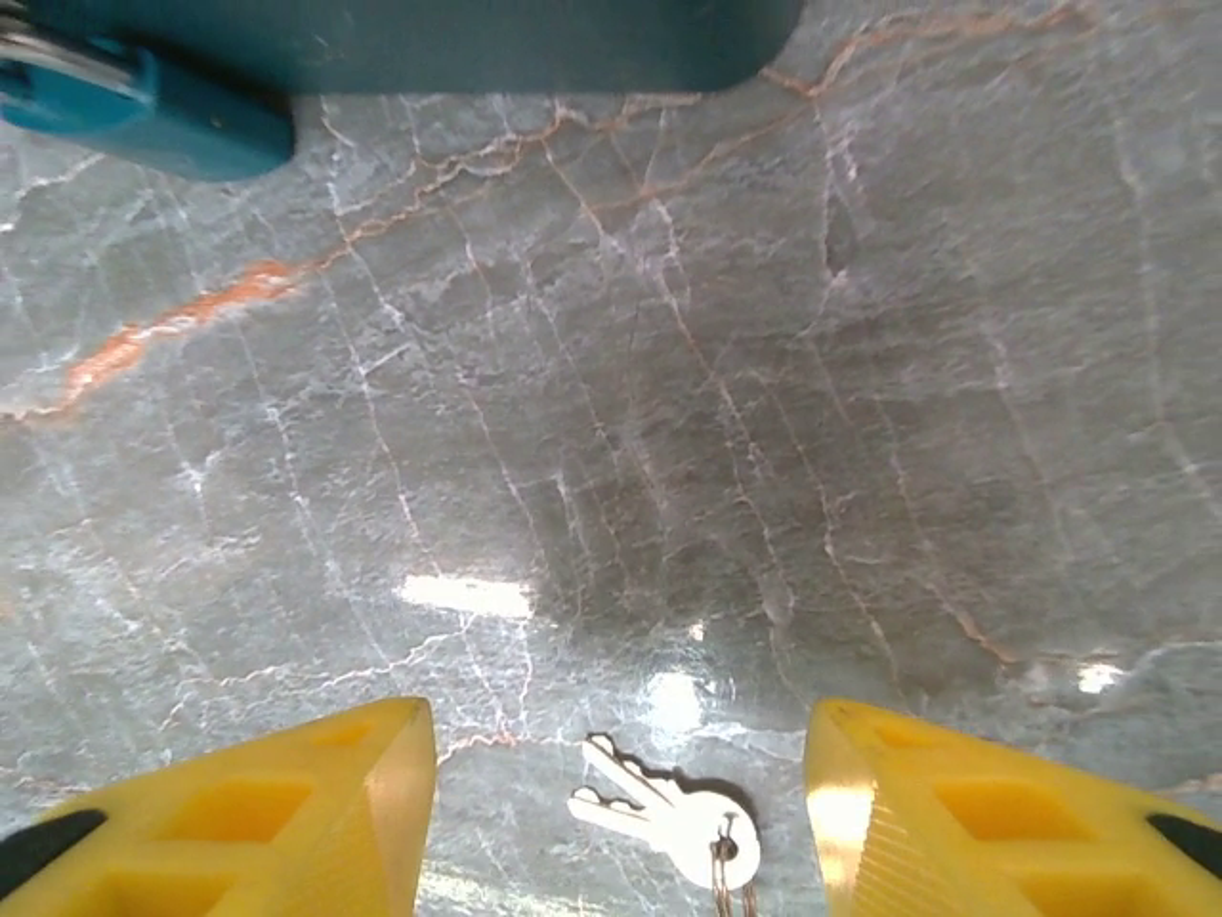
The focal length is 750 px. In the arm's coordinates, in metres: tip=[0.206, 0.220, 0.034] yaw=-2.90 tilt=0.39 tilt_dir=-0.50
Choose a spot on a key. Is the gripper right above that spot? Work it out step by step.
Key: pixel (680, 822)
Going straight down, the gripper lands at: (661, 658)
Gap right in the picture ≈ 0.003 m
Gap up in the picture ≈ -0.029 m
Picture right, in the arm's axes = (cos(yaw), sin(yaw)) = (cos(-2.90), sin(-2.90)) = (-0.971, -0.239)
Picture up, in the arm's axes = (-sin(yaw), cos(yaw)) = (0.239, -0.971)
Move = gap right × picture right + gap up × picture up = 0.003 × (-0.971, -0.239) + (-0.029) × (0.239, -0.971) = (-0.010, 0.027) m
Target = tip + move = (0.206, 0.220) + (-0.010, 0.027) = (0.196, 0.247) m
Distance to move = √((-0.010)² + 0.027²) = 0.029 m
Lined up (within 0.02 m)? 0.029 ≥ 0.02, so no
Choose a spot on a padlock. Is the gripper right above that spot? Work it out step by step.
Padlock: pixel (111, 96)
Going straight down, the gripper lands at: (661, 658)
Gap right in the picture ≈ -0.061 m
Gap up in the picture ≈ 0.077 m
Picture right, in the arm's axes = (cos(yaw), sin(yaw)) = (cos(-2.90), sin(-2.90)) = (-0.971, -0.239)
Picture up, in the arm's axes = (-sin(yaw), cos(yaw)) = (0.239, -0.971)
Move = gap right × picture right + gap up × picture up = -0.061 × (-0.971, -0.239) + 0.077 × (0.239, -0.971) = (0.078, -0.060) m
Target = tip + move = (0.206, 0.220) + (0.078, -0.060) = (0.284, 0.160) m
Distance to move = √(0.078² + (-0.060)²) = 0.098 m
Lined up (within 0.02 m)? 0.098 ≥ 0.02, so no
